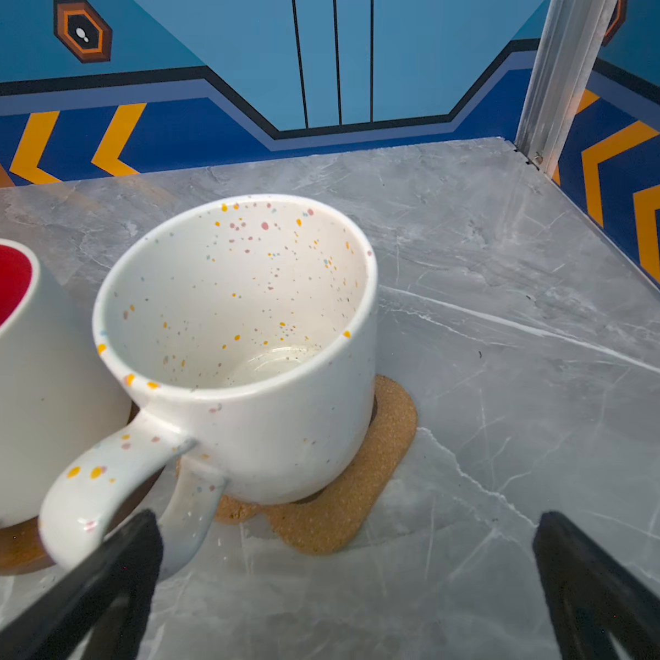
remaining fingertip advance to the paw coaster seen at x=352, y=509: 50 mm
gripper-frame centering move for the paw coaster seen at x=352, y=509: 1 mm right, 57 mm down
